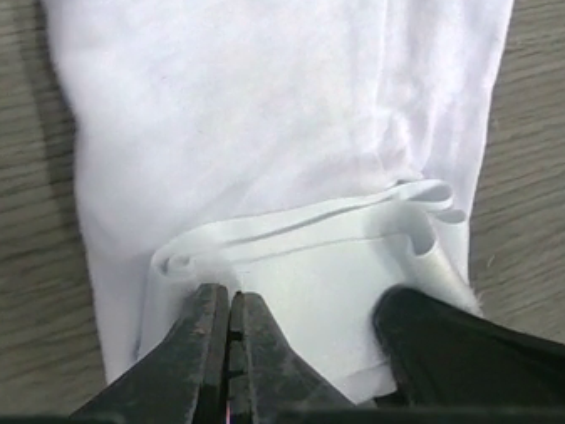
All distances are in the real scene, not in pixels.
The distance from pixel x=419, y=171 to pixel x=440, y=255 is 2.0 centimeters.
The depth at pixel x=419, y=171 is 17.1 centimeters.
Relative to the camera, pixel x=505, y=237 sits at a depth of 21.0 centimeters.
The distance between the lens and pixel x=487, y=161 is 19.8 centimeters.
